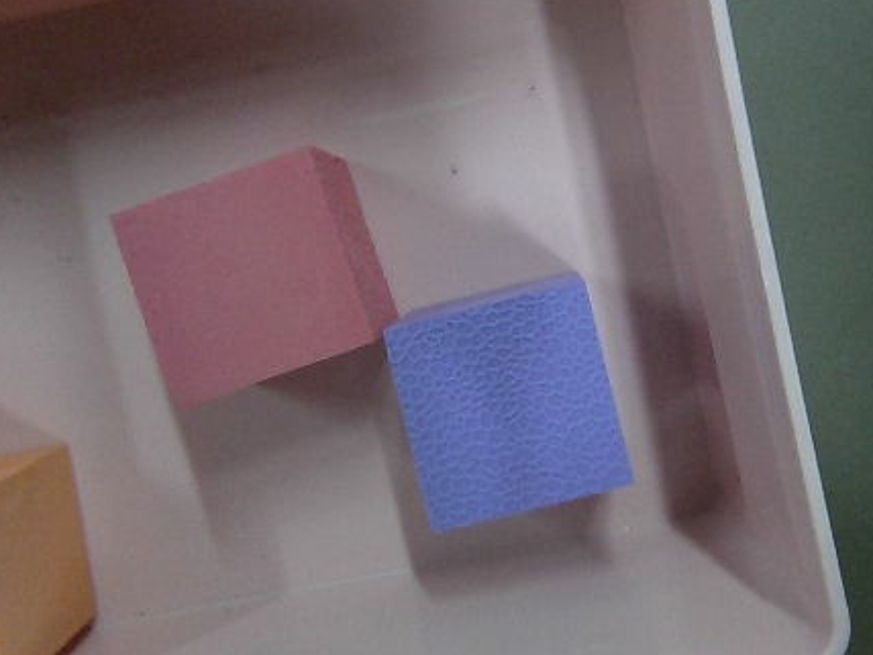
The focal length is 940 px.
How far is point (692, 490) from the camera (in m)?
0.333
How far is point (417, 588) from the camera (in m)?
0.326
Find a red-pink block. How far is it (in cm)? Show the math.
Pixel: (258, 278)
Edge pixels: (222, 176), (289, 371)
Span in pixels = sqrt((289 - 222)^2 + (371 - 176)^2) = 206 px
Physical span: about 6.0 cm
Distance = focal length * physical span / span in pixels = 940 * 6.0 / 206 = 27.4 cm
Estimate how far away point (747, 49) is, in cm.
33.2
